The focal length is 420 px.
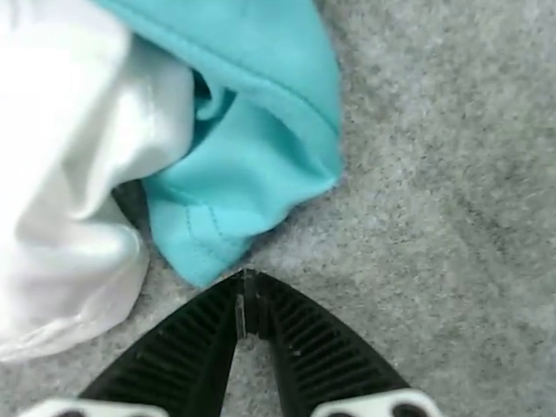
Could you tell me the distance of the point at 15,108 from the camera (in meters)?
0.08

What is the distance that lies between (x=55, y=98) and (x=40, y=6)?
0.02 metres

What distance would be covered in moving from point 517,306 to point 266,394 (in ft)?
0.27

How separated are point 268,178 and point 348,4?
5.6 centimetres

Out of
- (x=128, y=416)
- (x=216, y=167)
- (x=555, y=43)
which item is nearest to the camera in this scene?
(x=128, y=416)

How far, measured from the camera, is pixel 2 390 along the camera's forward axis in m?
0.13

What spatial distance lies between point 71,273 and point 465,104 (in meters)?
0.11

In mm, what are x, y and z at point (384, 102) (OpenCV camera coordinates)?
(30, -30, 119)

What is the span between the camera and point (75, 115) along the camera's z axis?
3.11 inches

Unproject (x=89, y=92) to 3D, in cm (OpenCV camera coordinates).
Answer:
(-3.5, -2.2, 7.9)

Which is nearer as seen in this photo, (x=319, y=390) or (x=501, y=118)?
(x=319, y=390)

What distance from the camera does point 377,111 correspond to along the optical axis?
120mm

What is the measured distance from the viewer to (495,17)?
0.384 ft

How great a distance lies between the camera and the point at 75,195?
84mm

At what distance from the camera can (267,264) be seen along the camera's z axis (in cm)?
12.5

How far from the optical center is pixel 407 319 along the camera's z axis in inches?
5.09

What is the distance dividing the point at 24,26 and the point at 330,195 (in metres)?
0.08

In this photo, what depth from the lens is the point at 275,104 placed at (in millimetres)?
86

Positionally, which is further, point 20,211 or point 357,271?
point 357,271

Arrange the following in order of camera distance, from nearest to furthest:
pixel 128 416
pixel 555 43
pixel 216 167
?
pixel 128 416
pixel 216 167
pixel 555 43

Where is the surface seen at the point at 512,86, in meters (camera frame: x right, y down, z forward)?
(0.065, -0.034, 0.120)

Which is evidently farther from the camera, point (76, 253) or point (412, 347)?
point (412, 347)

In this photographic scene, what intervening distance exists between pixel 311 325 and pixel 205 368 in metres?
0.03
